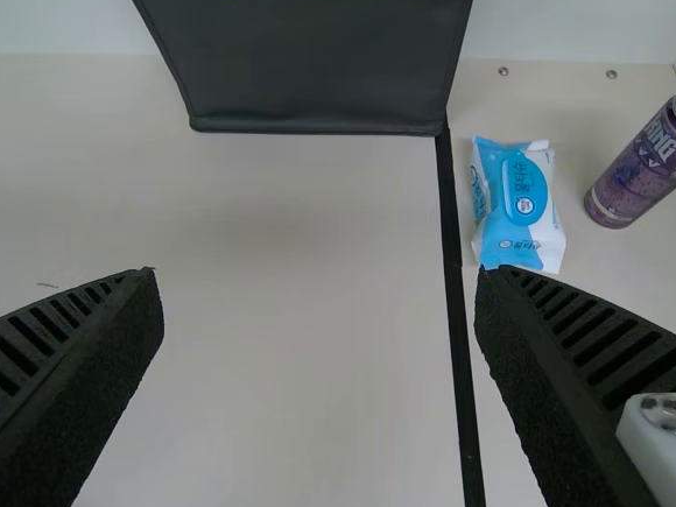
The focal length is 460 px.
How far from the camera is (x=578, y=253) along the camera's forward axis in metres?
0.475

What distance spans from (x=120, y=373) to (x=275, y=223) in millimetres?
404

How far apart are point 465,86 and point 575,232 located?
0.750 ft

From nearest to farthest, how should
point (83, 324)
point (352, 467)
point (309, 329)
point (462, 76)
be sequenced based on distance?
point (83, 324)
point (352, 467)
point (309, 329)
point (462, 76)

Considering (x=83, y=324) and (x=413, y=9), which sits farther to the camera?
(x=413, y=9)

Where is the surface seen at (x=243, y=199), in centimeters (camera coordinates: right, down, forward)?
(-10.4, -5.9, 50.4)

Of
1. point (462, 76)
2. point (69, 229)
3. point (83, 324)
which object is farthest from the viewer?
point (462, 76)

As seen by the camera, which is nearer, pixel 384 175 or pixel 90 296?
pixel 90 296

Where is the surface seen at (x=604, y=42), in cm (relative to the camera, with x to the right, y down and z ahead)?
(33.8, -26.8, 56.3)

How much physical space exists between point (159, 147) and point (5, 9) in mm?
247

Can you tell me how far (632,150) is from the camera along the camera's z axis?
0.409 m

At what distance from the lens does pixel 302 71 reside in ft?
1.523

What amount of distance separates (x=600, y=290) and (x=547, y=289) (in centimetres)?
42.7

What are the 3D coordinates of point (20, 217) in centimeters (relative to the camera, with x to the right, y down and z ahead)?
(-34.1, -3.9, 49.6)

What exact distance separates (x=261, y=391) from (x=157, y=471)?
0.107 metres

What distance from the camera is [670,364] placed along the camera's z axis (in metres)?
0.074

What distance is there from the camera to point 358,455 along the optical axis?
39.7 cm

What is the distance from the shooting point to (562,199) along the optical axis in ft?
1.649

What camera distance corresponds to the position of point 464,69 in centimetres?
58.5

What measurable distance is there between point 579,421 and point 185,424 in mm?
404

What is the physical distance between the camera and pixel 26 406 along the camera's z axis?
7.0 cm

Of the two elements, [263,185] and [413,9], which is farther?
[263,185]

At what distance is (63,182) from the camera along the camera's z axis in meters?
0.514
